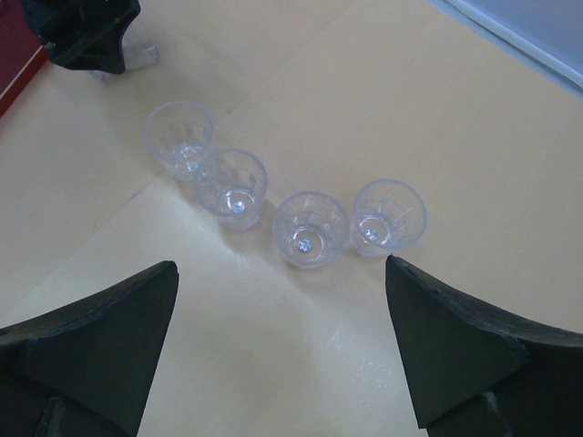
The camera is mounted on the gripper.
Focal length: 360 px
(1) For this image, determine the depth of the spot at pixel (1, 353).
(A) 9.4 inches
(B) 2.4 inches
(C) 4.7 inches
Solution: B
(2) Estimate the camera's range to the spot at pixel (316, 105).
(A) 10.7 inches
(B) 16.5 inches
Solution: B
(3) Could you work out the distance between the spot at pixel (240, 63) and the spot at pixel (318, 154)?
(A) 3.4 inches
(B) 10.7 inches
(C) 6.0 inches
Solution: C
